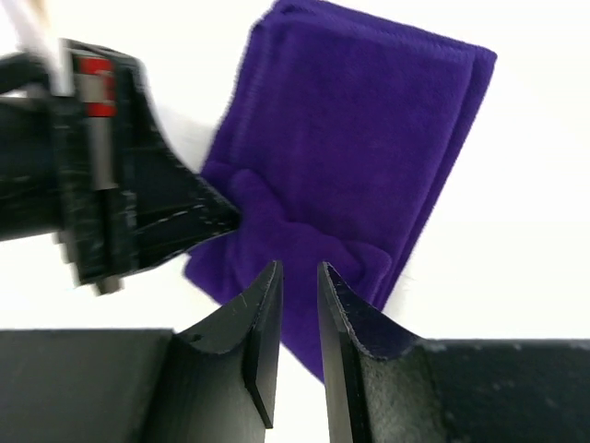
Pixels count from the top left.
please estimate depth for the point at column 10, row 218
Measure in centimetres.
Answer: Estimated at 13 cm.
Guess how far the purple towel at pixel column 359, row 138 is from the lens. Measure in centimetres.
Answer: Somewhere near 24 cm.
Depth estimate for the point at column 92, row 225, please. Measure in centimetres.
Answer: It's 15 cm away.
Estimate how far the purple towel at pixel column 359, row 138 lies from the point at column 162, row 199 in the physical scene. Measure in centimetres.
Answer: ~13 cm
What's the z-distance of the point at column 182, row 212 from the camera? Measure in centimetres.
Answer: Maybe 20 cm.
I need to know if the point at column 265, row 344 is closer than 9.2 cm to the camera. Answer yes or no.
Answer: yes
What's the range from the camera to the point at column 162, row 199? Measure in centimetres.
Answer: Its depth is about 19 cm.
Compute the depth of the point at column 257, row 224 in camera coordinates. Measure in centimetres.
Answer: I'd say 23 cm.
